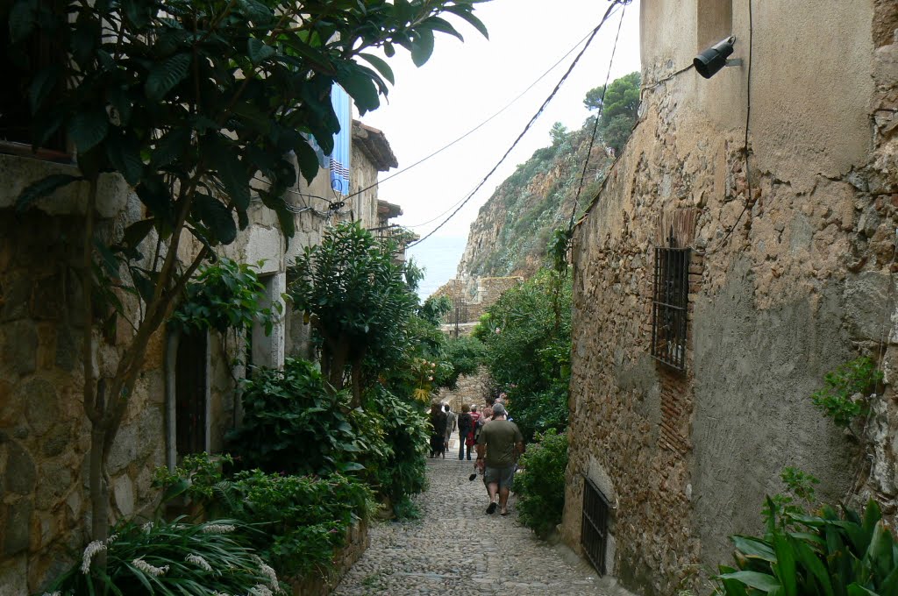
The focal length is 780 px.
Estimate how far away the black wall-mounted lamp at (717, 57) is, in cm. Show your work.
Endpoints: (694, 68), (736, 38)
Real size ≈ 28.5 cm
Apparent size = sqrt((736 - 694)^2 + (68 - 38)^2) = 52 px
Distance from the camera = focal length * real size / apparent size = 780 * 28.5 / 52 = 427.5 cm
